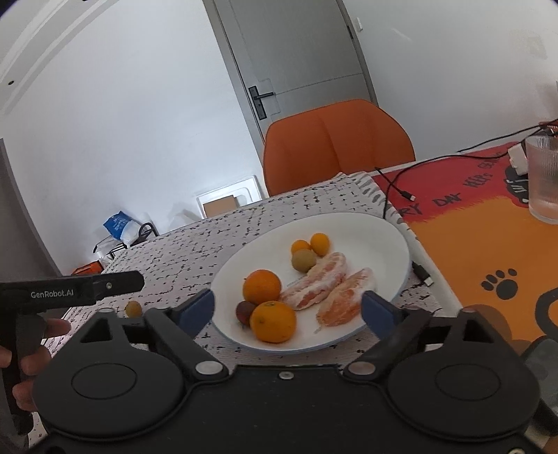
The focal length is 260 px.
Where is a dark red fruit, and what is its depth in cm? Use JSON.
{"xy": [245, 312], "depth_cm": 22.9}
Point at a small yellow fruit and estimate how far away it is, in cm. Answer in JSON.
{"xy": [133, 308], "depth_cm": 31.4}
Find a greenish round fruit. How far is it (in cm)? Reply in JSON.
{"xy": [303, 261], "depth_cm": 28.6}
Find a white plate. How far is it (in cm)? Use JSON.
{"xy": [366, 231], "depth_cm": 28.3}
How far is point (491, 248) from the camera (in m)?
0.226
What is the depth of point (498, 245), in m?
0.224
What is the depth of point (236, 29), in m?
1.312
